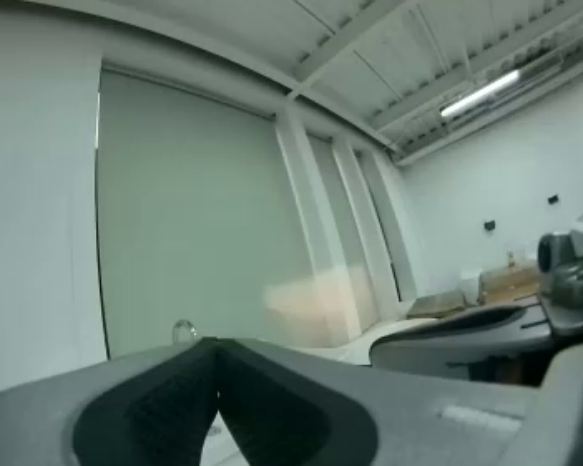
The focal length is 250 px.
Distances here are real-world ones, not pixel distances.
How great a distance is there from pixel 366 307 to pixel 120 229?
238.4 centimetres

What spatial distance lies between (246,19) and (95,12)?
3.423ft

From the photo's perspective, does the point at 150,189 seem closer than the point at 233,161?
Yes

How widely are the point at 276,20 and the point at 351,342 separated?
2.459 m

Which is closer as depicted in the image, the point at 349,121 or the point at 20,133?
the point at 20,133

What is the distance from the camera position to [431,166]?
461.4cm

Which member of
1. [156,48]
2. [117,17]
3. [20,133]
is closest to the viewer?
[20,133]

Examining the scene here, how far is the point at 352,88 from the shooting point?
8.896ft

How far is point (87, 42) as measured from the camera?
82.6 centimetres

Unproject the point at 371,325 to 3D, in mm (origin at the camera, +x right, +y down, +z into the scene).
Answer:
(841, 943, 2590)

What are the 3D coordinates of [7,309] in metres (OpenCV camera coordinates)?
(-0.855, 0.269, 0.446)

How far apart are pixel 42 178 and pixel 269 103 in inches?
74.89

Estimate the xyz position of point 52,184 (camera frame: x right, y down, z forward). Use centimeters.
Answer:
(-86.1, -17.5, 63.6)

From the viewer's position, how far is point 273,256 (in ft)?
5.593

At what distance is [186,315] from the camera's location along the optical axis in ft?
3.641

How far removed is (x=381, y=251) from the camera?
2813 millimetres

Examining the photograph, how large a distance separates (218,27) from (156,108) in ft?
2.635

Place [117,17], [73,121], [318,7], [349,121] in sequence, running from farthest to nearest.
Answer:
[349,121], [318,7], [117,17], [73,121]

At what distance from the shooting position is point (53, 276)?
23.27 inches

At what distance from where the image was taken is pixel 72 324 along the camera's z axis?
23.83 inches

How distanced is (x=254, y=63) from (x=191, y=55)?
1.597ft

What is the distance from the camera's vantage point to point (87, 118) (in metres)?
0.786

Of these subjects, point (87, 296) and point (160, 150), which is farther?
point (160, 150)
